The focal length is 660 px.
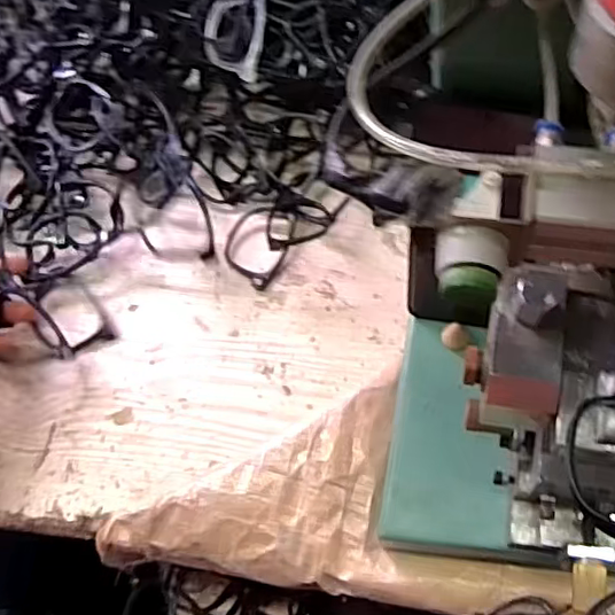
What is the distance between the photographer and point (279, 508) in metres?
0.45

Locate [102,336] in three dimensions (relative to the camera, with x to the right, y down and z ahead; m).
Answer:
(-0.153, 0.024, 0.562)

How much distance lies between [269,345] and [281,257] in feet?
0.26

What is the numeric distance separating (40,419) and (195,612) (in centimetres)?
23.2

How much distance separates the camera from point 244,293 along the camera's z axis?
21.87 inches

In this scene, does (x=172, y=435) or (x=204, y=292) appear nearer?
(x=172, y=435)

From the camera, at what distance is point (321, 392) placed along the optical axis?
50.4cm

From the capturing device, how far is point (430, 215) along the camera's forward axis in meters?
0.22

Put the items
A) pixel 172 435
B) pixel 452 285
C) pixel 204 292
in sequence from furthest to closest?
1. pixel 204 292
2. pixel 172 435
3. pixel 452 285

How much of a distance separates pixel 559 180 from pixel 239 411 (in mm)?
354

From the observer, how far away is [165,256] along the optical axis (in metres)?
0.59

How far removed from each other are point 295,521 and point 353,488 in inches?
1.72

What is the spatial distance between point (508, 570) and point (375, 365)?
0.18 meters

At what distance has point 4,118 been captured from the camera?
608mm

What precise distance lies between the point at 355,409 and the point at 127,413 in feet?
0.57

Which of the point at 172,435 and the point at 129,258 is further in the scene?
the point at 129,258

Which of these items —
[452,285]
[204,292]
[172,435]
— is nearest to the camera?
[452,285]

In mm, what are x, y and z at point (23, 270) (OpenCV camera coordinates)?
(-212, -28, 574)

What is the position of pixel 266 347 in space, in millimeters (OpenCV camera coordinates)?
(-27, 32, 530)

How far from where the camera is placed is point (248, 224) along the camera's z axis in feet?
1.89

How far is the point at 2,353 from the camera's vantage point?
1.750ft

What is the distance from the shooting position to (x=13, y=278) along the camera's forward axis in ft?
1.86

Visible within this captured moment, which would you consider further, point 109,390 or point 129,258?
point 129,258
